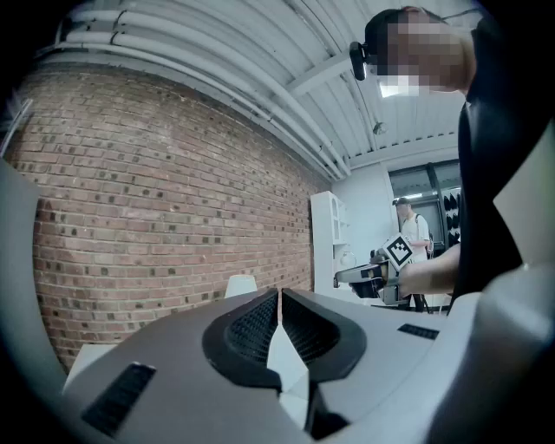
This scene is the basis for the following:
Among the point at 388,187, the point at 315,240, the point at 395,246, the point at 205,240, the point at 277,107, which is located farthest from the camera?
the point at 388,187

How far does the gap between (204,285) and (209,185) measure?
2.137ft

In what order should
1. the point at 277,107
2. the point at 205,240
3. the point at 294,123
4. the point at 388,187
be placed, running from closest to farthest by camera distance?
the point at 205,240
the point at 277,107
the point at 294,123
the point at 388,187

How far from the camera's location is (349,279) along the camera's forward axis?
25.6 centimetres

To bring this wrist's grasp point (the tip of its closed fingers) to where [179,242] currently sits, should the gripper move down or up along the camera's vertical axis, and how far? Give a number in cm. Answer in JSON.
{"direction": "down", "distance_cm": 5.6}

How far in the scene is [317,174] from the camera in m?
2.138

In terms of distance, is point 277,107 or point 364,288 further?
point 277,107

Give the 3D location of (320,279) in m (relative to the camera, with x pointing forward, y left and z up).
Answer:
(1.447, -0.526, -0.675)

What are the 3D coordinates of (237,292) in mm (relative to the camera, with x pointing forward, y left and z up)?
(638, 209, -372)

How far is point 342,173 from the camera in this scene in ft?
7.178

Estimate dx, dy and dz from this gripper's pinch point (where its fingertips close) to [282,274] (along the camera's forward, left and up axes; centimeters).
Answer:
(110.5, -5.0, -44.4)

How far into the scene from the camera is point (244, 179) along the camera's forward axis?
3.346 feet

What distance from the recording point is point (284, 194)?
1376 mm

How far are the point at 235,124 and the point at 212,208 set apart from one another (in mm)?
826

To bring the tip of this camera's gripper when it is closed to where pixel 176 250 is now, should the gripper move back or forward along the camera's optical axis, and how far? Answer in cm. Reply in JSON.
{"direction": "forward", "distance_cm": 51.4}

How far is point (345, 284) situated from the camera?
4.402 ft

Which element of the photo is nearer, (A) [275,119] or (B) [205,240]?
(B) [205,240]

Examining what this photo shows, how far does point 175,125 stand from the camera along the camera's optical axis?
63.0 centimetres

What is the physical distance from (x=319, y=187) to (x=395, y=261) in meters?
2.047

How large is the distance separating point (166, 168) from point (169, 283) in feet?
2.154

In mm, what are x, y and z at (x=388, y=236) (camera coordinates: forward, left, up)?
(1747, -1814, -215)

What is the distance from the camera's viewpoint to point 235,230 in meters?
0.918

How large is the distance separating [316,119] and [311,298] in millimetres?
2063

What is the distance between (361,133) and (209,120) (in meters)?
2.100

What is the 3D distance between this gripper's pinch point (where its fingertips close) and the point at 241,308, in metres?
0.045

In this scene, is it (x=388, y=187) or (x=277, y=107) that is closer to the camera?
(x=277, y=107)

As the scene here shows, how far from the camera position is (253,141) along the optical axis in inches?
45.01
